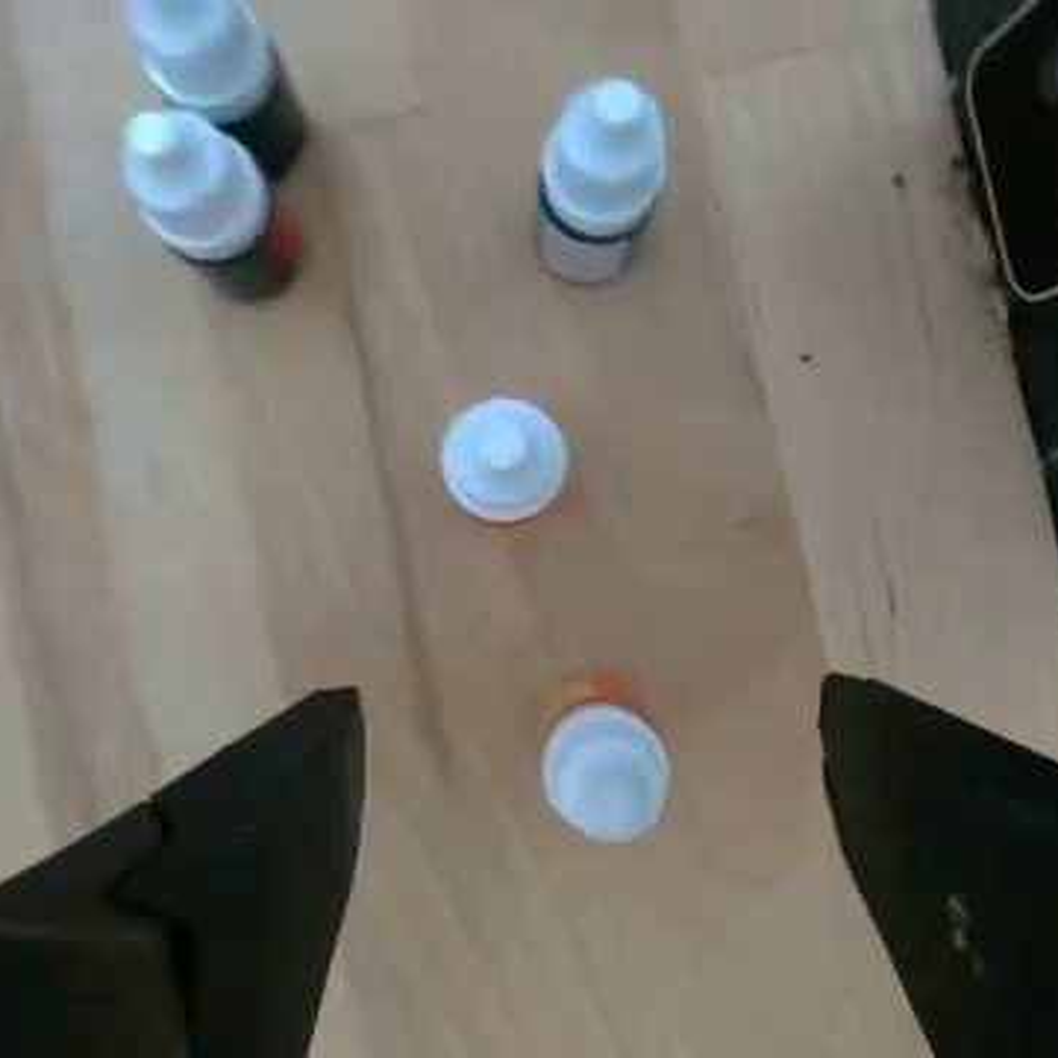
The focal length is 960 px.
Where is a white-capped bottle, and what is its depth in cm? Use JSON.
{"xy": [501, 462], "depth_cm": 12.2}
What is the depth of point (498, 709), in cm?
16.7
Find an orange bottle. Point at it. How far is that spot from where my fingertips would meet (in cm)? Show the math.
Where the fingertips would meet: at (586, 705), depth ≈ 11.0 cm
Orange bottle: at (598, 759), depth ≈ 12.6 cm
Ahead = object depth − fingertip depth = 12.6 − 11.0 = 1.6 cm
Right of the fingertips ≈ 0.3 cm
Down from the fingertips ≈ 1.0 cm
Straight-line distance = √(ahead² + right² + down²) = √(1.6² + 0.3² + 1.0²) = 1.9 cm
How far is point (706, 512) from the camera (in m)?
0.166
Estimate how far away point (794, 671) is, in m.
0.166
